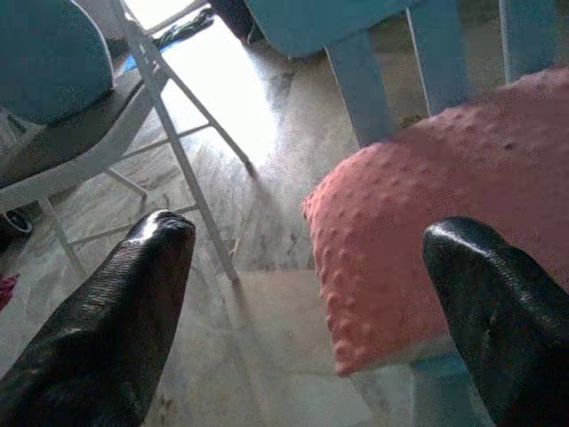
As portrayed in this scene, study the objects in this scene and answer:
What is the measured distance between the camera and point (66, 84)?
764 millimetres

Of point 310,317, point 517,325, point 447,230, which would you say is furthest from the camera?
point 310,317

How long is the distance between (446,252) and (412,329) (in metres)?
0.216

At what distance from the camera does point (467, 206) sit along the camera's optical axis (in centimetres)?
30.2

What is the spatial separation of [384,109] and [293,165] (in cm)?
61.1

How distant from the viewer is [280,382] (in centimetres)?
69.0

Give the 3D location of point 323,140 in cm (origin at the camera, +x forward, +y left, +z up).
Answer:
(104.6, -10.5, 21.3)

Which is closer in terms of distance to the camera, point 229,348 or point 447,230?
point 447,230

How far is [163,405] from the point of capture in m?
0.755

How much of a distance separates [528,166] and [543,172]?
12mm

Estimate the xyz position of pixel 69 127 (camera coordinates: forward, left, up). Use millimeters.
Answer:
(760, 455, 184)

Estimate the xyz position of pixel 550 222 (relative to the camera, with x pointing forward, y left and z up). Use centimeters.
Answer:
(27.5, -20.1, -0.6)

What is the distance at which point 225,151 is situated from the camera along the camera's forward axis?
47.99 inches

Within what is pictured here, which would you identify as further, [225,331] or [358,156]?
[225,331]

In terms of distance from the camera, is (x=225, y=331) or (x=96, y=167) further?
(x=225, y=331)

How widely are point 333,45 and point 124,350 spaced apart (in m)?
0.391

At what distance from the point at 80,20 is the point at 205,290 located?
631 mm

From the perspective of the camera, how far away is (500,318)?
0.225ft

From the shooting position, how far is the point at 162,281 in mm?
77

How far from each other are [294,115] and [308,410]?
86.6cm

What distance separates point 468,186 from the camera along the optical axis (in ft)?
1.020

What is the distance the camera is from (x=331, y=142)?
1026mm

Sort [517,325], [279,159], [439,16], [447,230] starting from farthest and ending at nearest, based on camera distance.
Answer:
[279,159] > [439,16] > [447,230] > [517,325]
